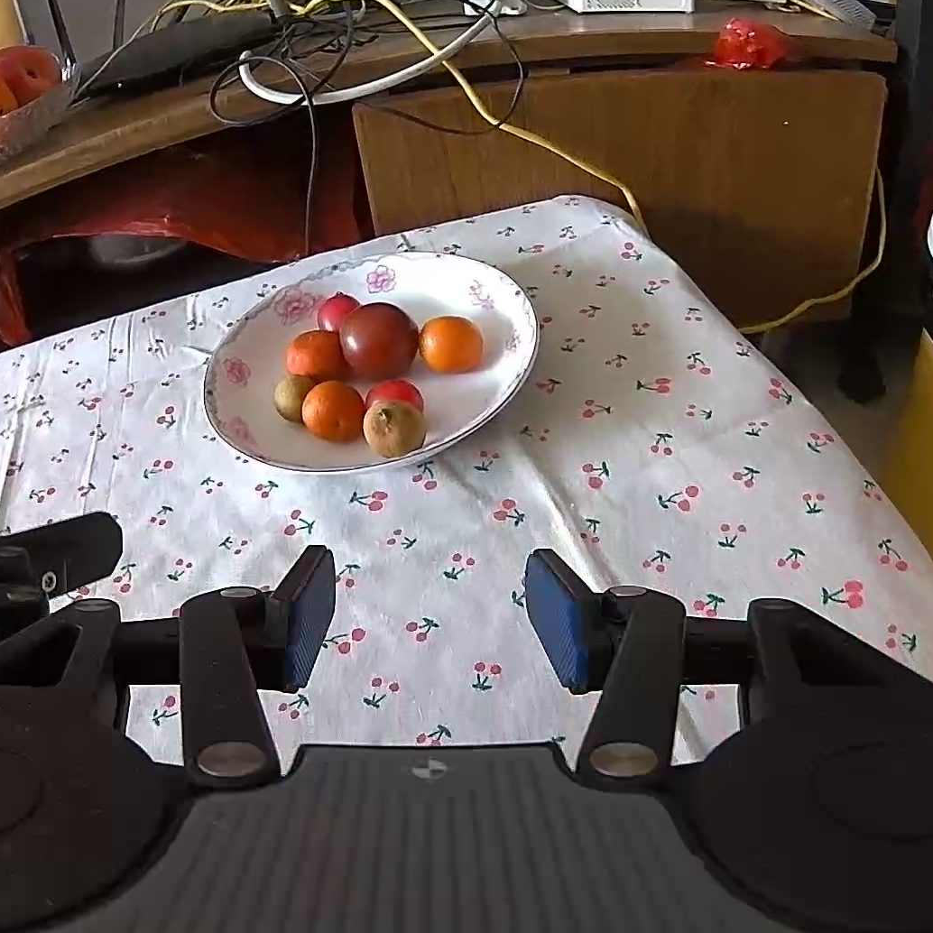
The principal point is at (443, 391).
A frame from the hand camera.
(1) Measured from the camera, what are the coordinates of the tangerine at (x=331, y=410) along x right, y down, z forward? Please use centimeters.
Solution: (-4.7, 0.5, 30.8)
